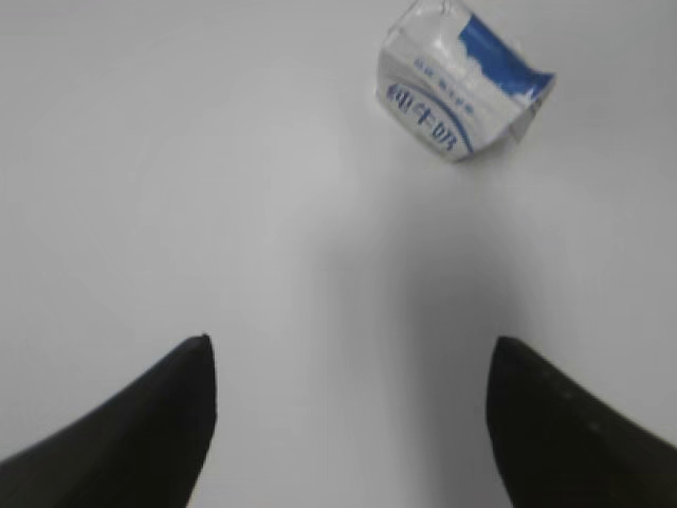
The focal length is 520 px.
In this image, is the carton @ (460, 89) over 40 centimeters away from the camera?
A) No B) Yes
A) No
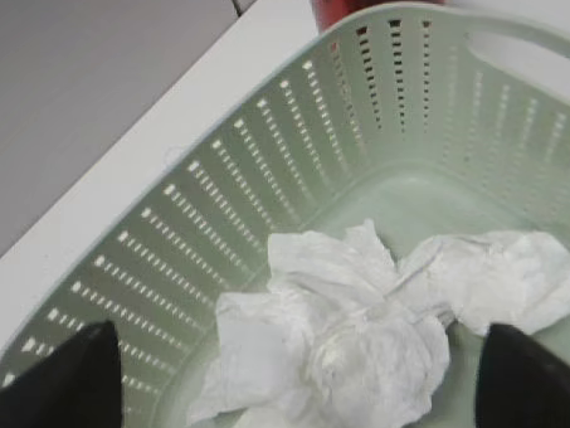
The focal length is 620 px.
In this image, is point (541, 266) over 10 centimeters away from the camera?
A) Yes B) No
A) Yes
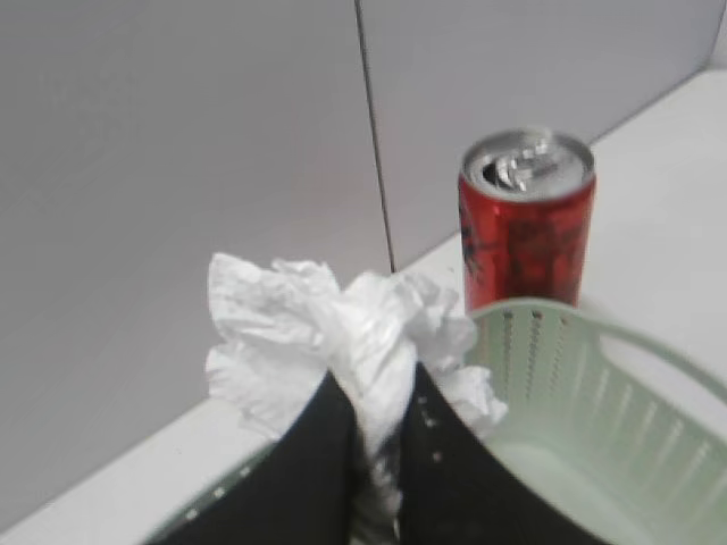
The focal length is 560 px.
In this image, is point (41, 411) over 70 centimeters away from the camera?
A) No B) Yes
A) No
